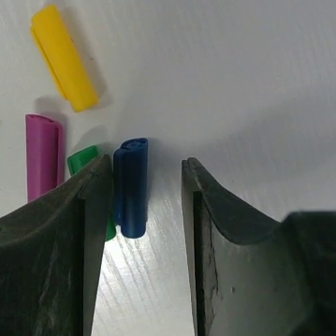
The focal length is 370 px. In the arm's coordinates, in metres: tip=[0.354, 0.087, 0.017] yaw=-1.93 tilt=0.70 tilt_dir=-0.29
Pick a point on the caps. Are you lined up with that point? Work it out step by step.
Caps: at (43, 156)
Going straight down, the gripper lands at: (154, 156)
Error right in the picture ≈ -0.045 m
Error up in the picture ≈ 0.001 m
Picture right, in the arm's axes = (cos(yaw), sin(yaw)) = (cos(-1.93), sin(-1.93)) = (-0.352, -0.936)
Picture up, in the arm's axes = (-sin(yaw), cos(yaw)) = (0.936, -0.352)
Move = error right × picture right + error up × picture up = -0.045 × (-0.352, -0.936) + 0.001 × (0.936, -0.352) = (0.017, 0.042) m
Goal = tip + move = (0.354, 0.087) + (0.017, 0.042) = (0.371, 0.129) m
Distance to move = √(0.017² + 0.042²) = 0.045 m
Lined up (within 0.02 m)? 0.045 ≥ 0.02, so no
